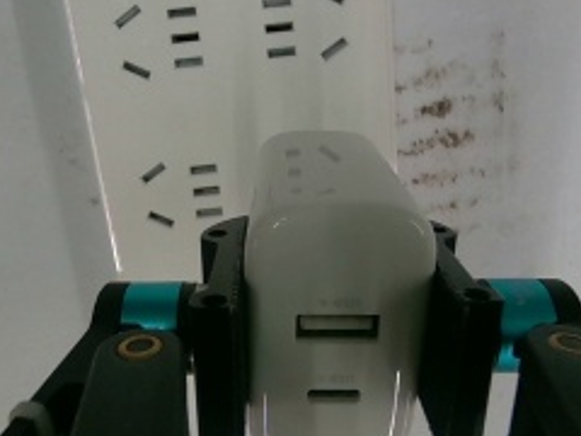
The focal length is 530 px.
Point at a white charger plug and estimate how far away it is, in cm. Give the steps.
Pixel: (337, 245)
Opposite edges: (250, 296), (427, 296)
Size in the image = 427 - 250 = 177 px
True size ≈ 2.9 cm
Distance = focal length × true size / size in the image = 530 × 2.9 / 177 = 8.7 cm
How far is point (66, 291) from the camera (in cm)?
18.7
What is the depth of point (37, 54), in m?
0.163
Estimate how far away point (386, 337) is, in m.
0.087
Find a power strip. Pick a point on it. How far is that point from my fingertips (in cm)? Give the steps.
Where the fingertips would meet: pixel (309, 270), depth ≈ 11.2 cm
Power strip: pixel (231, 30), depth ≈ 13.6 cm
Ahead = object depth - fingertip depth = 13.6 - 11.2 = 2.4 cm
Right of the fingertips ≈ -1.8 cm
Down from the fingertips ≈ -6.0 cm
Total distance = √(ahead² + right² + down²) = √(2.4² + (-1.8)² + (-6.0)²) = 6.7 cm
